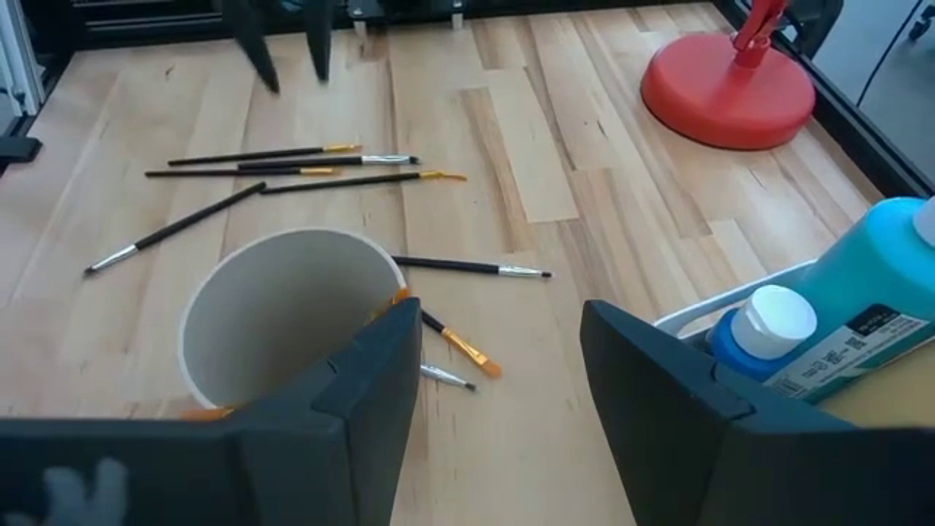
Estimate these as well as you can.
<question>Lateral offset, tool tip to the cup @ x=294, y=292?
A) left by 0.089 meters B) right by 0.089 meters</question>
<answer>A)</answer>
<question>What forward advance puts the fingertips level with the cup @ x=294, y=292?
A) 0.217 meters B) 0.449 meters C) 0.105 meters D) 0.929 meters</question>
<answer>C)</answer>
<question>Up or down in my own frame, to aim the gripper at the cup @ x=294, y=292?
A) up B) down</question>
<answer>B)</answer>
